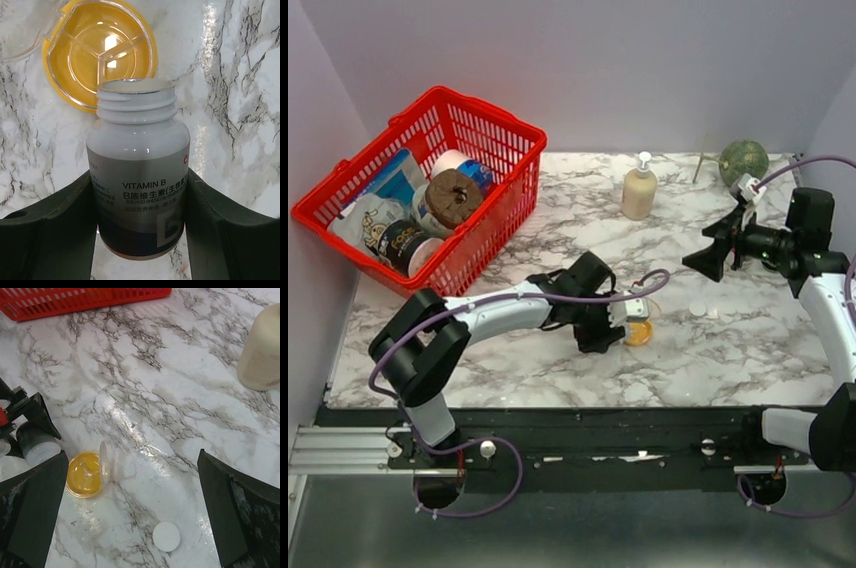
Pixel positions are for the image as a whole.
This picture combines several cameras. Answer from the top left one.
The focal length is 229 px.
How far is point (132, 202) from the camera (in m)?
0.098
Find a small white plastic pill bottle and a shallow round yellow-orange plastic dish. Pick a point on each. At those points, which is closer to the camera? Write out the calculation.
Small white plastic pill bottle: at (138, 152), depth: about 9.0 cm
Shallow round yellow-orange plastic dish: at (81, 58), depth: about 15.7 cm
Compare the depths: 9.0 < 15.7
Closer to the camera: small white plastic pill bottle
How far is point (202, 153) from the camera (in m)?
0.182
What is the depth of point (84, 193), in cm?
10.5
